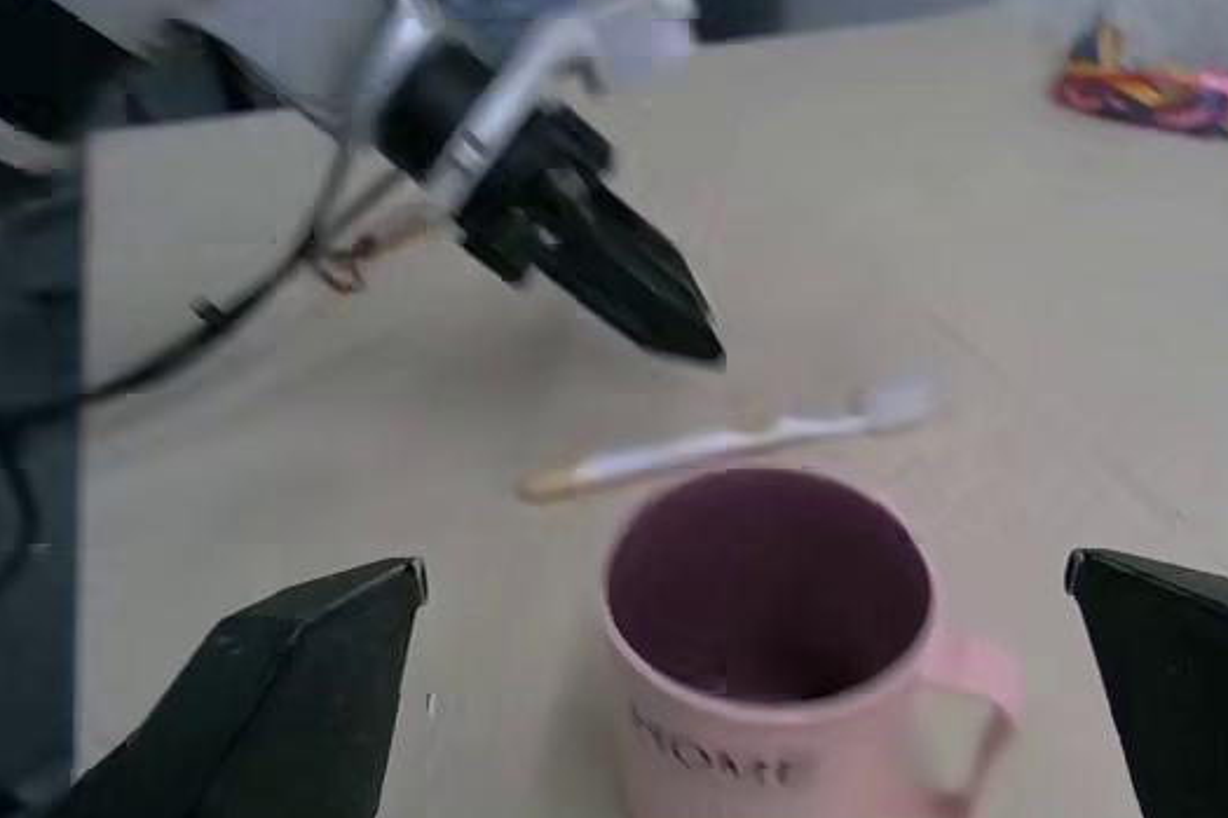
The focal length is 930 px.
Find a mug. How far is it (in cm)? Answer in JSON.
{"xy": [776, 634], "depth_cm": 27.1}
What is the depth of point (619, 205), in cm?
33.2
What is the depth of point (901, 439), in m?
0.412
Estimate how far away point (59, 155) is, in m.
0.286
